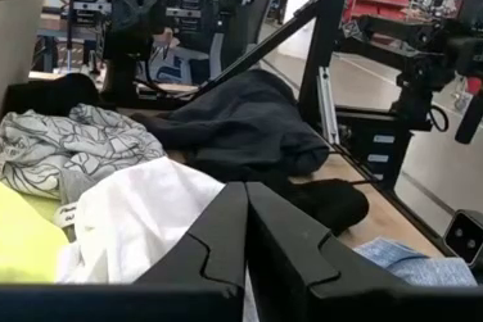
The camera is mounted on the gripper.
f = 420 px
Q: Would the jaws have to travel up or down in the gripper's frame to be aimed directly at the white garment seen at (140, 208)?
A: down
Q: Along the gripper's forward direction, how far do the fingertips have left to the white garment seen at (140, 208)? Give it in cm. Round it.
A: 20 centimeters
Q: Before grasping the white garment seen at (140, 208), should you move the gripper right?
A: no
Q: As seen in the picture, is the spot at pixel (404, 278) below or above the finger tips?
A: below
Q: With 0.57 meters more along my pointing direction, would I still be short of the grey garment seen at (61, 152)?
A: no
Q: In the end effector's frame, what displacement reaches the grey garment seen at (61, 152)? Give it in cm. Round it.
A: left by 18 centimeters / down by 12 centimeters / forward by 33 centimeters
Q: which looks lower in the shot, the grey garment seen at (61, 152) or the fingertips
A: the fingertips
